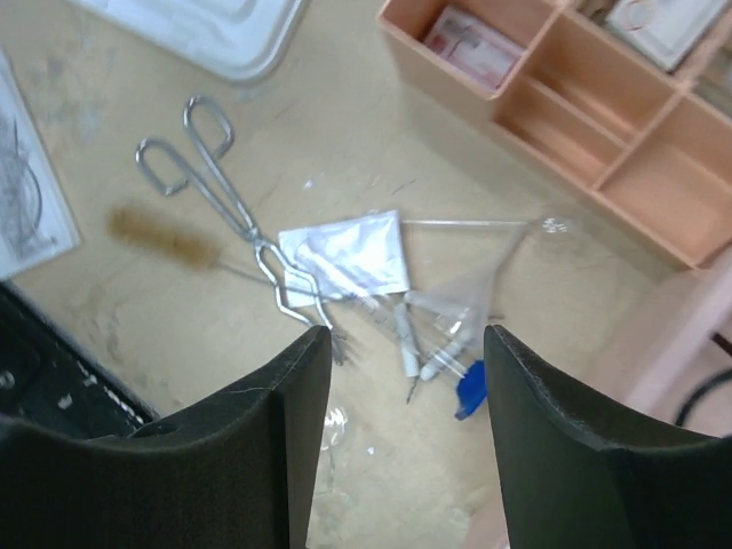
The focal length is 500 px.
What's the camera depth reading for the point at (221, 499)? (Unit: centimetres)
Looks like 6.5 centimeters.
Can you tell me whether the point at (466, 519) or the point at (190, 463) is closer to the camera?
It's the point at (190, 463).
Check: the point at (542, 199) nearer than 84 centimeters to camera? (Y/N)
Y
